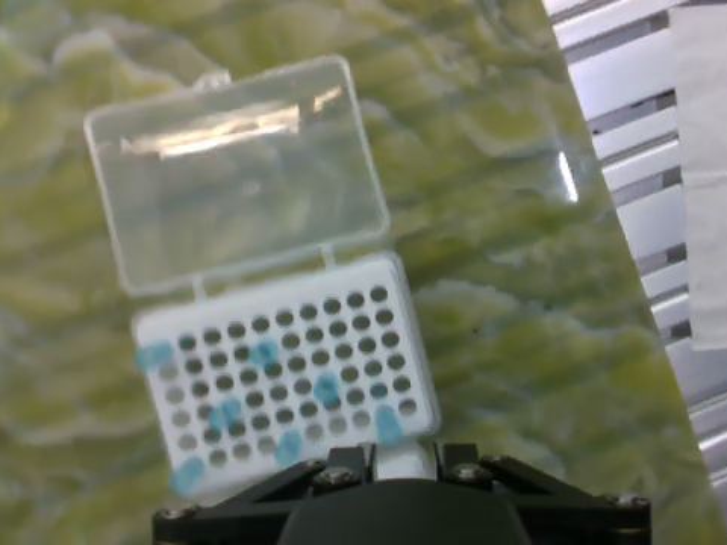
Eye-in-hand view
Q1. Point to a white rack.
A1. (287, 376)

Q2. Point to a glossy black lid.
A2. not in frame

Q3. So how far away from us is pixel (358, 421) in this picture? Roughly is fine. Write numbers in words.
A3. thirty centimetres

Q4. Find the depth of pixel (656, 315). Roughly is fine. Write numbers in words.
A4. thirty-five centimetres

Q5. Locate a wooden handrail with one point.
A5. can't see any wooden handrail

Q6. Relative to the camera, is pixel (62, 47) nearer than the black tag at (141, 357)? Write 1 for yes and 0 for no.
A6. can't see any black tag

